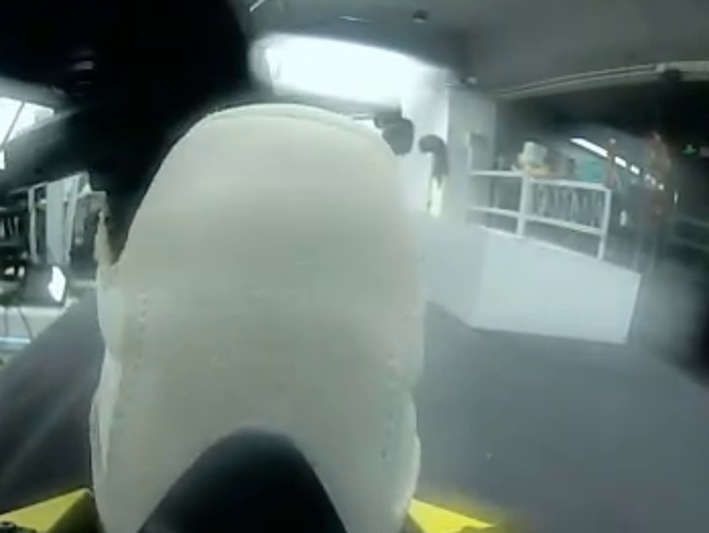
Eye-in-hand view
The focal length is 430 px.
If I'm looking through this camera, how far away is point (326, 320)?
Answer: 7.1 cm
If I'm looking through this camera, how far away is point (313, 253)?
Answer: 7.1 cm
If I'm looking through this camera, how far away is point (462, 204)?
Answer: 517.8 cm
